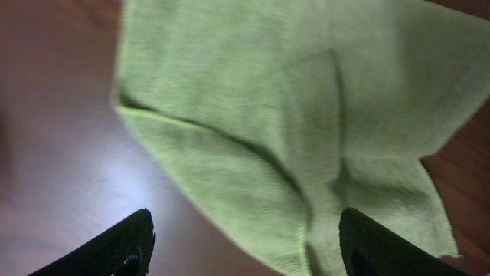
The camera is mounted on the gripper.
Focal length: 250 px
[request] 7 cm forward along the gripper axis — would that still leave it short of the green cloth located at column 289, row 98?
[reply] Yes.
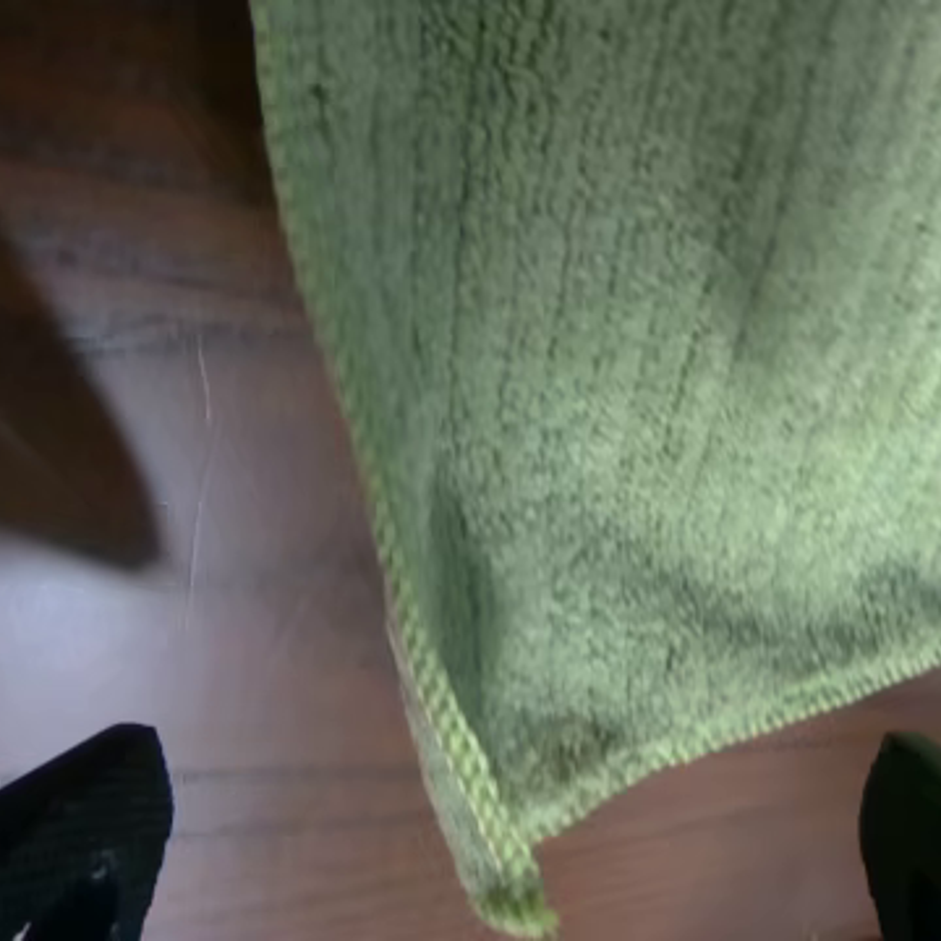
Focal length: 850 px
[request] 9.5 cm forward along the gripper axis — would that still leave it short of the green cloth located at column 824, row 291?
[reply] No.
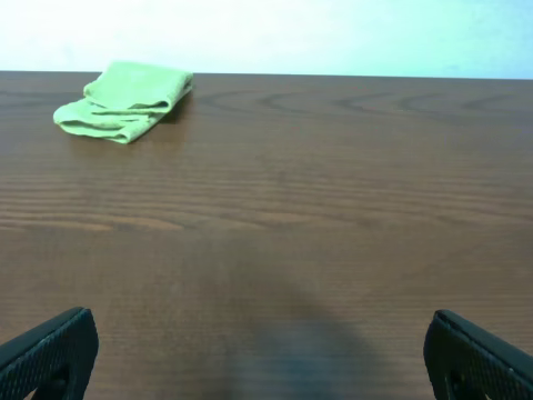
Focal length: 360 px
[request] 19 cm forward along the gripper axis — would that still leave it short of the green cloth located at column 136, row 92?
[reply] Yes.
